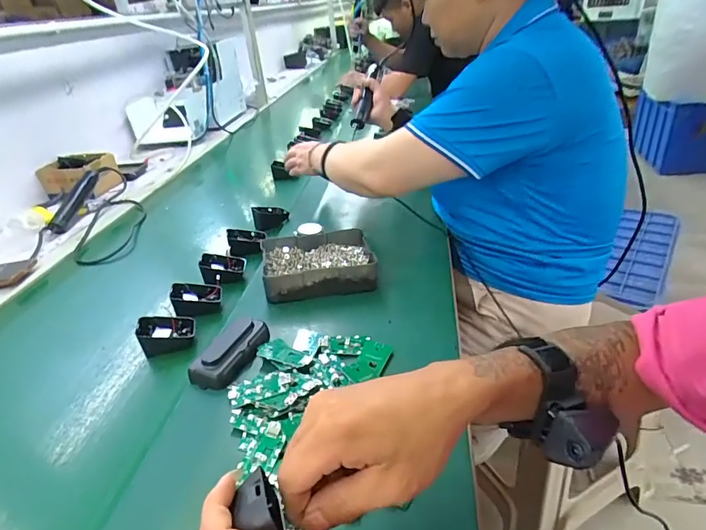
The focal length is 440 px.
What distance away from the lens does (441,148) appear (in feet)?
2.137

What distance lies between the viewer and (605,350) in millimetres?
358

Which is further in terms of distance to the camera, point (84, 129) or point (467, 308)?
point (84, 129)

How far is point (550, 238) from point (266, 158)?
1.667 m

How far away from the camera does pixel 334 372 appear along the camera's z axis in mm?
473

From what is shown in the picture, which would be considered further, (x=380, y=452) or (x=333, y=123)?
(x=333, y=123)

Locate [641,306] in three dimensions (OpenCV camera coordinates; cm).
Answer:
(73.1, 10.6, 117.7)

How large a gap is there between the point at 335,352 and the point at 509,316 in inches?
15.16

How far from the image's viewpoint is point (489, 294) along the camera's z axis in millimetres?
767

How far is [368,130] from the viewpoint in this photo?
1.182 metres

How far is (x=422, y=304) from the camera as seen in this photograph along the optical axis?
0.781 meters

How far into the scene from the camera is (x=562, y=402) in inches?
12.47

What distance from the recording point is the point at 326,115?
5.103ft

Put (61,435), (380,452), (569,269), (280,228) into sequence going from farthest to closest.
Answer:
1. (280,228)
2. (569,269)
3. (61,435)
4. (380,452)

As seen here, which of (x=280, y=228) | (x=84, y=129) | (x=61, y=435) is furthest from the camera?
(x=84, y=129)

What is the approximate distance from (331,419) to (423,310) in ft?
1.816

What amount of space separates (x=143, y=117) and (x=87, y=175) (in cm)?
49.2

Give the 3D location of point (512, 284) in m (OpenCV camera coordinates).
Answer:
(0.264, 0.033, 0.757)

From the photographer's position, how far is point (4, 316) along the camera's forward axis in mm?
673

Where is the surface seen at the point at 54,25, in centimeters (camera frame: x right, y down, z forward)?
(-82.7, -66.2, 114.5)

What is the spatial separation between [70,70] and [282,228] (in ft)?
3.204

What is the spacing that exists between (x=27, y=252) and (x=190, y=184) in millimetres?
469

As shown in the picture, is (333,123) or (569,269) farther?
(333,123)
